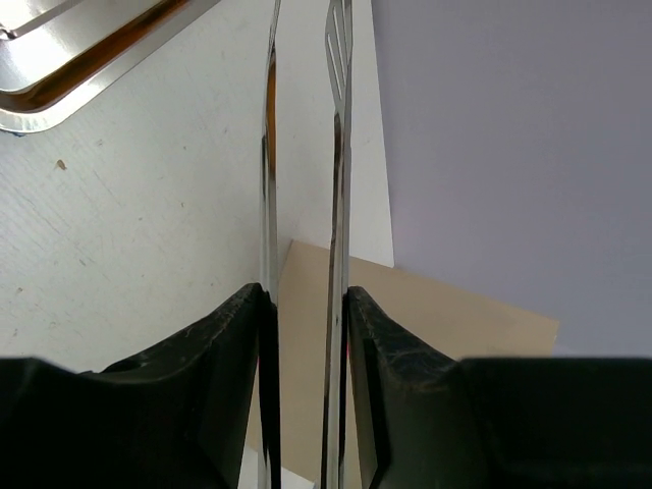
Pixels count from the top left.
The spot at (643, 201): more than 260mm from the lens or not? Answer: Yes.
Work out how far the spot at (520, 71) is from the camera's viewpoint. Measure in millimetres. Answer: 556mm.
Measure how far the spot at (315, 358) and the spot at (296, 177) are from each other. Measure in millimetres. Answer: 222mm.
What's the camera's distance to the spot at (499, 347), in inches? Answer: 14.2in.
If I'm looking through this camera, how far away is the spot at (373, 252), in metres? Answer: 0.848m.
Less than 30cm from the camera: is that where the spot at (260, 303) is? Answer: Yes.
